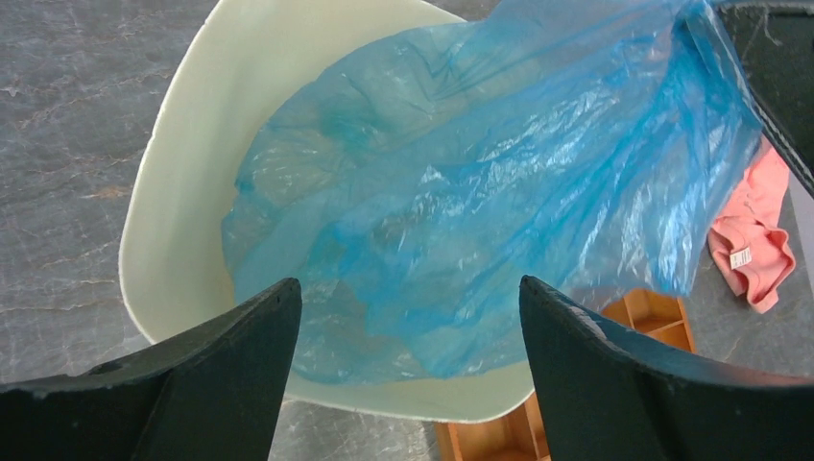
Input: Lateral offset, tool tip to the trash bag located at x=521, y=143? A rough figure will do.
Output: Just about 4 cm right.
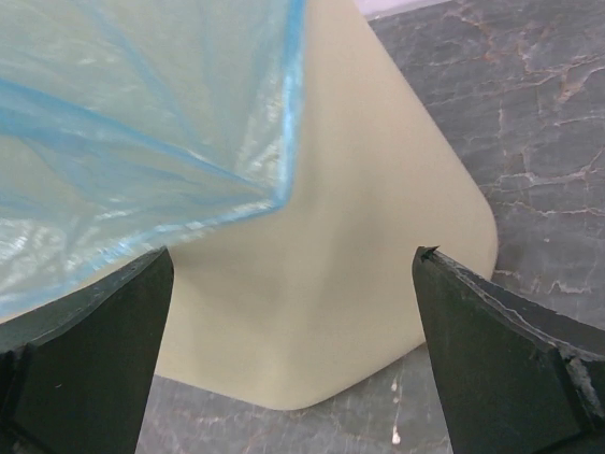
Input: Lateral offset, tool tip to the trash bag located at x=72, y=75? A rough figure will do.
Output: Just about 5 cm left.
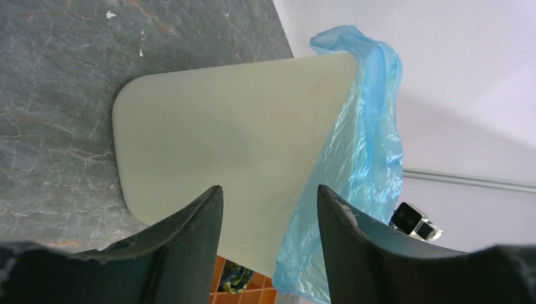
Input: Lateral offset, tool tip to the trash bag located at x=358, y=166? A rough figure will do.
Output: Just about 5 cm right.
